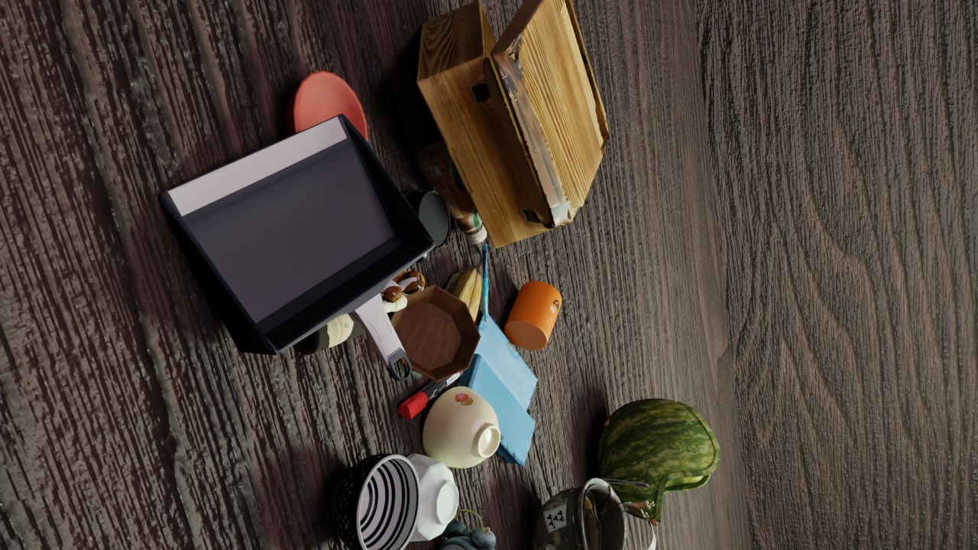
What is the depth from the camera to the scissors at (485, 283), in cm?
109.0
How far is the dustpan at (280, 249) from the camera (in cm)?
73.5
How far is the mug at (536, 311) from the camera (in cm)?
123.3
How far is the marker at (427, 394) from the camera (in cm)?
99.5
